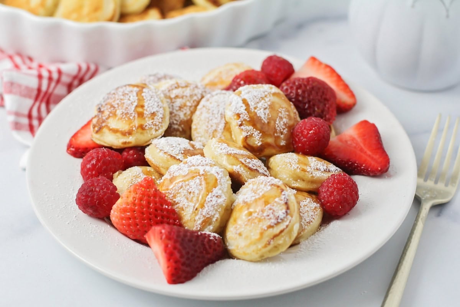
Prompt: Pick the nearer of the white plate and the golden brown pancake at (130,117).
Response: The white plate.

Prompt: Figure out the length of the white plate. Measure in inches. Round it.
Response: About 9 inches.

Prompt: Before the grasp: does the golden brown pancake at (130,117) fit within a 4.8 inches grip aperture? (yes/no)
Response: Yes.

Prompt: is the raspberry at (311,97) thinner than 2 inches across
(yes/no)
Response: Yes.

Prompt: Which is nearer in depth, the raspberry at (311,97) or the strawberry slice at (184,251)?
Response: The strawberry slice.

